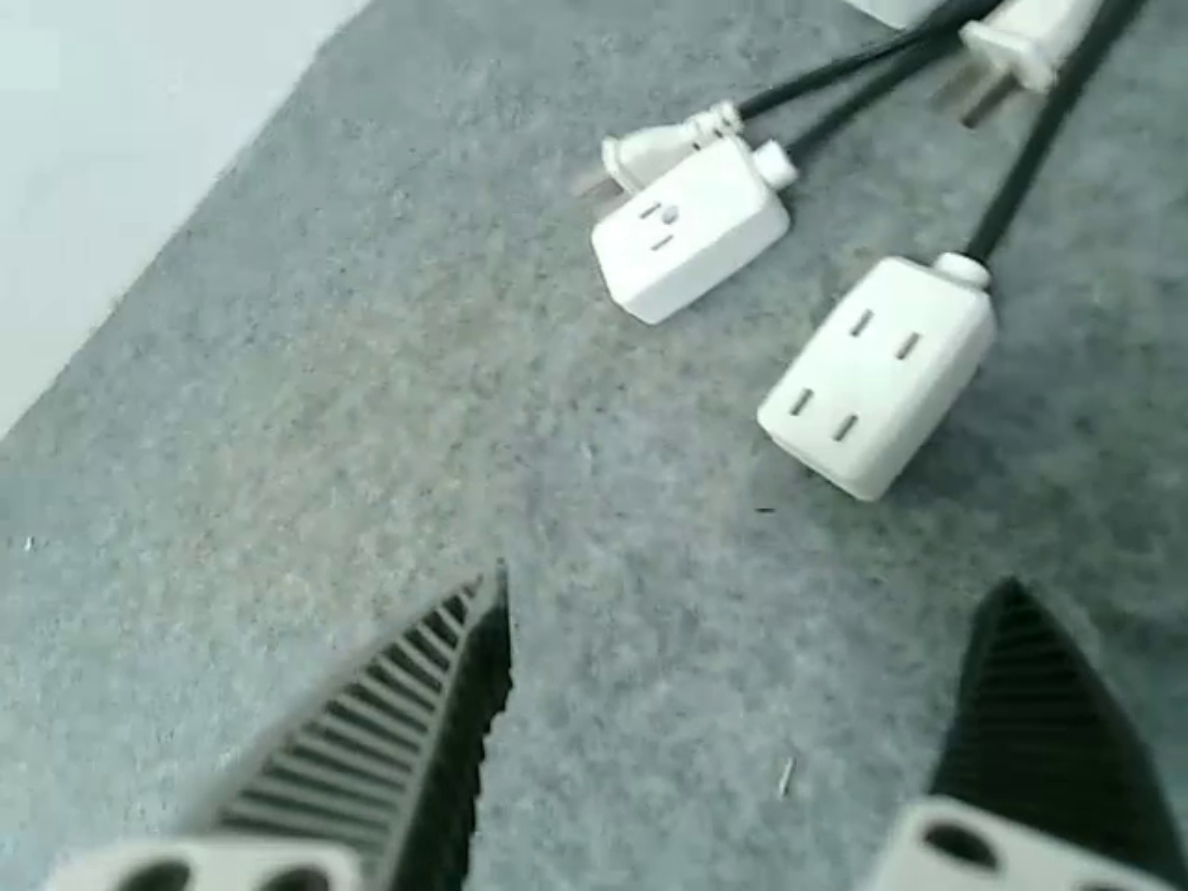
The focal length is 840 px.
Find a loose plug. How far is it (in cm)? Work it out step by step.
Position in the image: (650, 153)
Edge pixels: (576, 192), (729, 102)
Span in pixels = √((729 - 576)² + (192 - 102)²) = 178 px
True span ≈ 5.1 cm
Distance = focal length · true span / span in pixels = 840 · 5.1 / 178 = 24.1 cm
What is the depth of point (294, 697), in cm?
28.2
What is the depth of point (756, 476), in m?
0.21
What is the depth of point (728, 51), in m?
0.25
